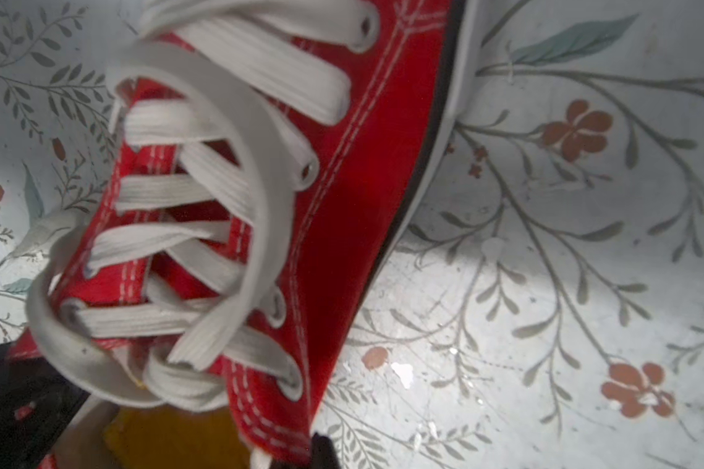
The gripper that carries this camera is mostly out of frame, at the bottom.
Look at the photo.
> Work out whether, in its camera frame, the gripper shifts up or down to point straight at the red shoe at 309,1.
up
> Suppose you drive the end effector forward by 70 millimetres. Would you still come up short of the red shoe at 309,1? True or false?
false
